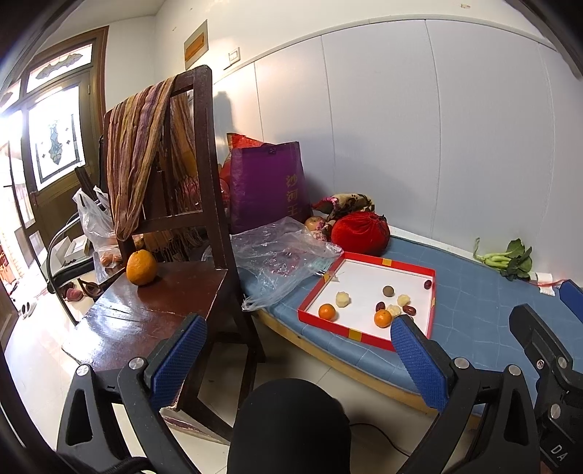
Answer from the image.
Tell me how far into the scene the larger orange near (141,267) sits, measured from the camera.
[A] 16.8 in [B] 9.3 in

[A] 16.8 in

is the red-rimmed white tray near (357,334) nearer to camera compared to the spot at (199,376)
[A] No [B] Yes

[A] No

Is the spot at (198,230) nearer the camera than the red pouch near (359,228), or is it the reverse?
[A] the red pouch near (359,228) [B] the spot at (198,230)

[A] the red pouch near (359,228)

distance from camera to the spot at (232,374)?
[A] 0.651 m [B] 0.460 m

[A] 0.651 m

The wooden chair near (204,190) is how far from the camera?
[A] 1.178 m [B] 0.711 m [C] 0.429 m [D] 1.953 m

[C] 0.429 m

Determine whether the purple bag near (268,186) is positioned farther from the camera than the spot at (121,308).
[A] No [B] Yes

[B] Yes

